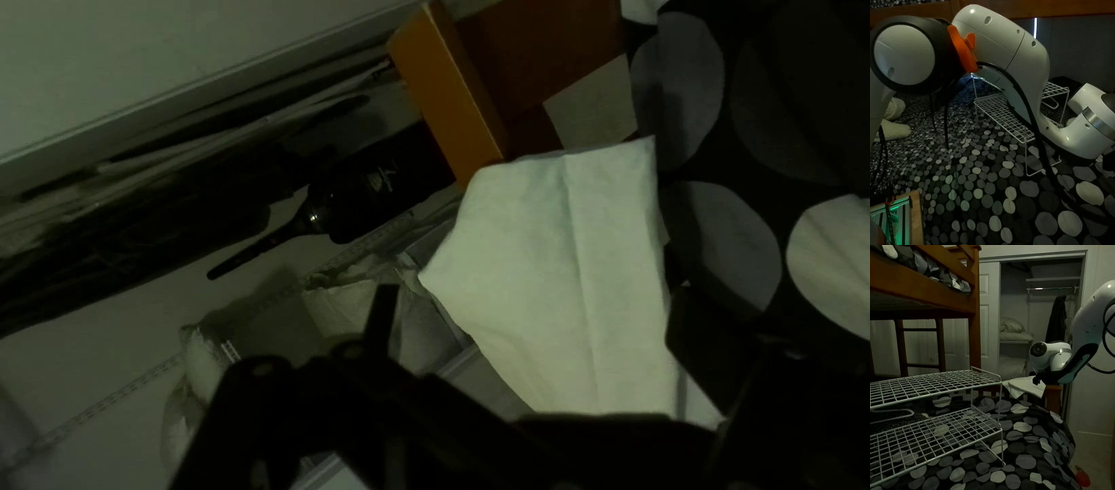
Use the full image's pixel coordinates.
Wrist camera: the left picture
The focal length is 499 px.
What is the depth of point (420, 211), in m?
1.993
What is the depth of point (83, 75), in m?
0.888
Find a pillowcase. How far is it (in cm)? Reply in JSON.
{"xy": [564, 251], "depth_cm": 30.1}
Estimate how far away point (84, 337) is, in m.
1.492
